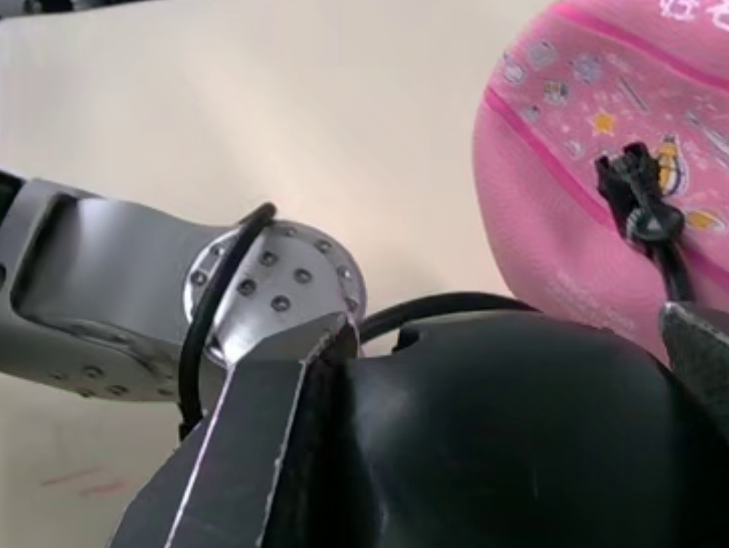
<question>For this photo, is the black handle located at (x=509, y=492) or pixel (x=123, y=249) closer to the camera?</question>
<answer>the black handle located at (x=509, y=492)</answer>
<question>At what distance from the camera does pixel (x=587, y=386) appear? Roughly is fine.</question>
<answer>roughly 8 centimetres</answer>
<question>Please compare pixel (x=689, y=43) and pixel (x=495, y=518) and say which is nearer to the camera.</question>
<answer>pixel (x=495, y=518)</answer>
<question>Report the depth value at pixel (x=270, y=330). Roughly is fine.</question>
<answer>roughly 24 centimetres</answer>
